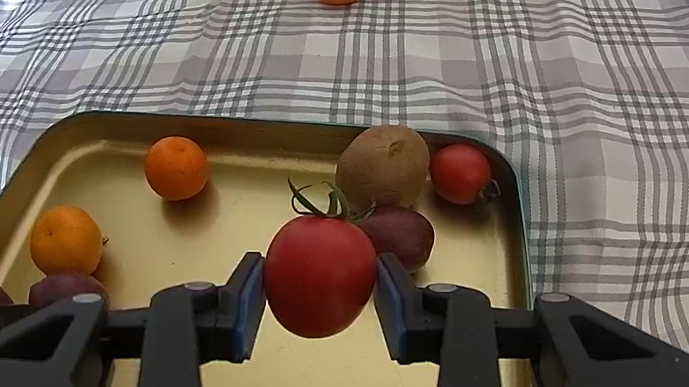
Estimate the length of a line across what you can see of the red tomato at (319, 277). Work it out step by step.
Actual size ~ 3.3 cm
Edge pixels: (319, 216), (319, 337)
Size in pixels = 337 - 216 = 121 px
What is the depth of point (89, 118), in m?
0.33
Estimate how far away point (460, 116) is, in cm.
30.6
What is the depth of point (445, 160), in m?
0.29
